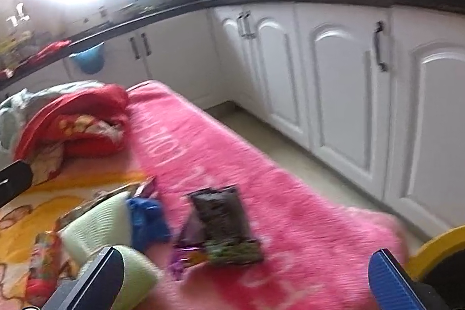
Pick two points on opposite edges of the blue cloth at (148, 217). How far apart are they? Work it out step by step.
Real span: about 5.5 cm
Edge pixels: (147, 196), (151, 247)
Span in pixels = sqrt((151 - 147)^2 + (247 - 196)^2) = 51 px
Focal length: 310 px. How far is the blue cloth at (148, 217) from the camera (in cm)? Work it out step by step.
Depth = focal length * real span / span in pixels = 310 * 5.5 / 51 = 33.4 cm
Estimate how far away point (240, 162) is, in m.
0.400
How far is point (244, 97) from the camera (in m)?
1.660
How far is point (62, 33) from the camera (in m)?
1.696
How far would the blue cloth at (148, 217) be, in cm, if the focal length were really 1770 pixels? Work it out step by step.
Depth = focal length * real span / span in pixels = 1770 * 5.5 / 51 = 190.9 cm
